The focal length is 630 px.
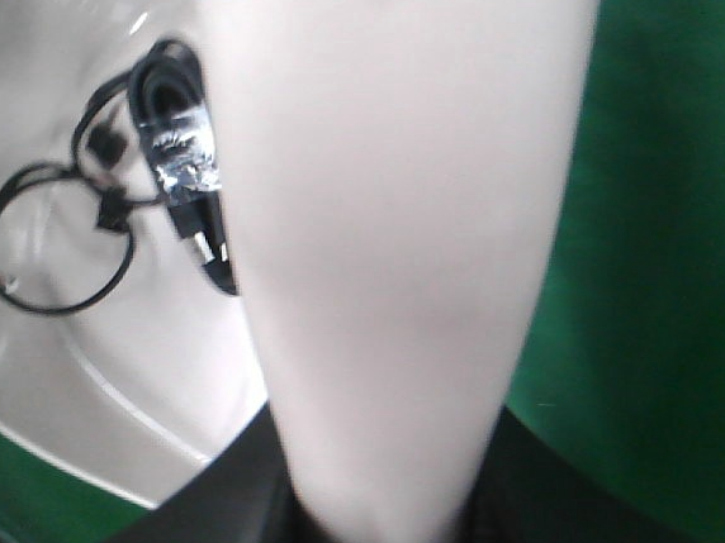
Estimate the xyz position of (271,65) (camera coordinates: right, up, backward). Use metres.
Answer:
(-0.009, 0.020, -0.061)

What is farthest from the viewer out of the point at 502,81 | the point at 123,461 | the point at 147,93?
the point at 123,461

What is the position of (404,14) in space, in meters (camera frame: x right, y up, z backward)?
(0.004, 0.023, -0.056)

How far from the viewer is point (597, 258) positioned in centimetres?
26.1

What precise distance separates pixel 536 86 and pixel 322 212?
25 mm

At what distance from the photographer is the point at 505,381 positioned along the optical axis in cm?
7.8

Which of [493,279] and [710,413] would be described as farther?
[710,413]

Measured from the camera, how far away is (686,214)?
25.2 centimetres

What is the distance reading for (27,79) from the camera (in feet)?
0.84

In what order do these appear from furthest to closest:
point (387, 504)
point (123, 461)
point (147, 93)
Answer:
point (123, 461) → point (147, 93) → point (387, 504)

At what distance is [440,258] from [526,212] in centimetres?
1.1

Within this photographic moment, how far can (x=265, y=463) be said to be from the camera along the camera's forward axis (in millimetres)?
80

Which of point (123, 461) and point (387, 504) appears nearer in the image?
point (387, 504)

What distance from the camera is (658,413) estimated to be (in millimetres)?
264

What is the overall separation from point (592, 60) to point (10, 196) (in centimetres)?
25.3

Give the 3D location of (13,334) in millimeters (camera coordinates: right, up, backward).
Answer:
(-152, -28, -281)

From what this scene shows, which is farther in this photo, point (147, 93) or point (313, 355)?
point (147, 93)

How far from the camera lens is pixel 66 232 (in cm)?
30.8

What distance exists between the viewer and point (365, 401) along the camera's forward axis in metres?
0.10

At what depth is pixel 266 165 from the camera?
6.5 centimetres

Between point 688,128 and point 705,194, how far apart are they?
0.03 m

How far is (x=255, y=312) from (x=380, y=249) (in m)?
0.02

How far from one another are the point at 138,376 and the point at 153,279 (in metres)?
0.05
